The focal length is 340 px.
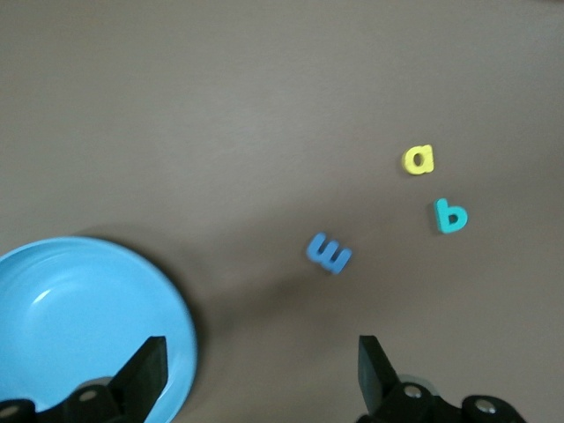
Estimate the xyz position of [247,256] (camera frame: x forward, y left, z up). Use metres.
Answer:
(0.307, 0.034, -0.036)

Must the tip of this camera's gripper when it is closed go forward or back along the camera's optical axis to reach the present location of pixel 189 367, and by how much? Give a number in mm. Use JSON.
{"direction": "forward", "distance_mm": 127}

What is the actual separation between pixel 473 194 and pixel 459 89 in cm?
9.5

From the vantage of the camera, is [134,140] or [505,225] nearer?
[134,140]

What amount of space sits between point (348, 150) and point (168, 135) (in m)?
0.157

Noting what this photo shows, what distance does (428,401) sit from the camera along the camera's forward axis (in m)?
0.101

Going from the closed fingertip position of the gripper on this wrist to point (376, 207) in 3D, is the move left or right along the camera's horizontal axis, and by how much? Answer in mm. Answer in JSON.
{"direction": "right", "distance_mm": 93}

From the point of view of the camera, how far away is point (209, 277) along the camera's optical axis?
0.307 meters

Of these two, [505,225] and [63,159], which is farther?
[505,225]

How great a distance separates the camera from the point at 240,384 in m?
0.318

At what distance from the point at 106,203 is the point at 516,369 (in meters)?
0.415

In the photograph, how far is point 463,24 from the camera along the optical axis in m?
0.295

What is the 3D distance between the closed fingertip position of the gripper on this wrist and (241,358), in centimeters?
17.0

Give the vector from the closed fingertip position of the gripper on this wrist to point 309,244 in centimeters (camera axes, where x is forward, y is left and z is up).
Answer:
(14.4, -3.3, 3.6)

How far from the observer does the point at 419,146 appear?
0.304m

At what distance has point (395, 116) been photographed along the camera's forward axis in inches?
11.85

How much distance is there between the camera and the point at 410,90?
299 millimetres

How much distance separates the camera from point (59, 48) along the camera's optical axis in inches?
11.19

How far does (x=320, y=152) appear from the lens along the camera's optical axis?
301mm

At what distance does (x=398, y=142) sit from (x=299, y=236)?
0.122 meters

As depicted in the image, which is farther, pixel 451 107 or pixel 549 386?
pixel 549 386

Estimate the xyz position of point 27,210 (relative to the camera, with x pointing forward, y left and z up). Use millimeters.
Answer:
(295, 224, 5)

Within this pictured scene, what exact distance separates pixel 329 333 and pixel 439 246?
5.12 inches

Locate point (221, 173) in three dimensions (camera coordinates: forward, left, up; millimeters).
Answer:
(299, 55, 37)

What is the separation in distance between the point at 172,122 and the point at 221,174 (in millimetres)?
61
